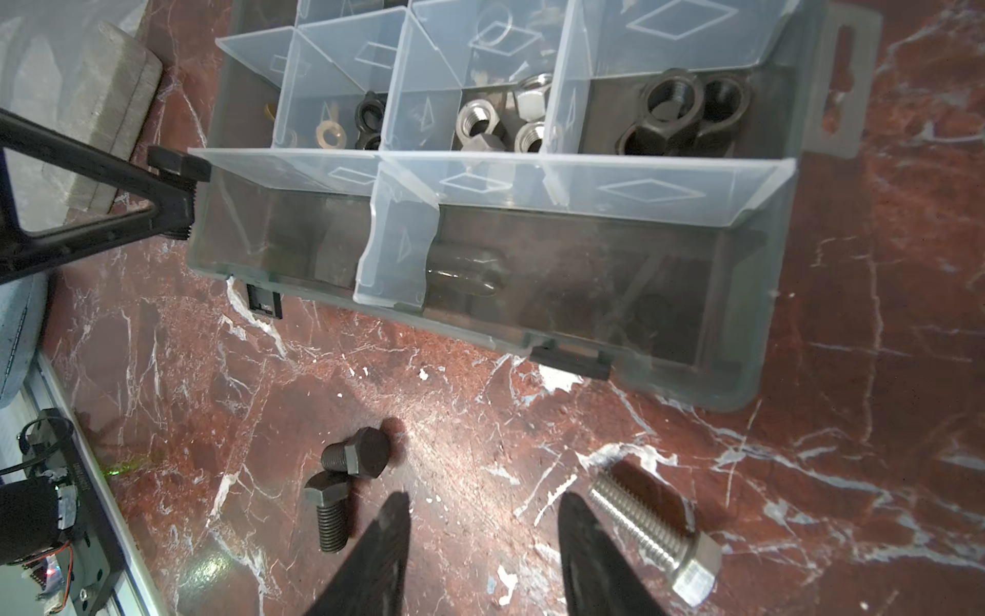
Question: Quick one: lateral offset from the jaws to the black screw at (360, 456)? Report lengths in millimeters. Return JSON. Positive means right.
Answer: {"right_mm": -63}

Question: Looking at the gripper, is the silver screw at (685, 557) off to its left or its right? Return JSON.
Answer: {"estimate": "right"}

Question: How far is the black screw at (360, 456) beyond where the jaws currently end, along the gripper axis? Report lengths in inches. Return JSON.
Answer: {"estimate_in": 2.9}

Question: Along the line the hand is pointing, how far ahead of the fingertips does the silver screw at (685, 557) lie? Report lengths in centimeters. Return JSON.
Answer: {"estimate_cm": 1.6}

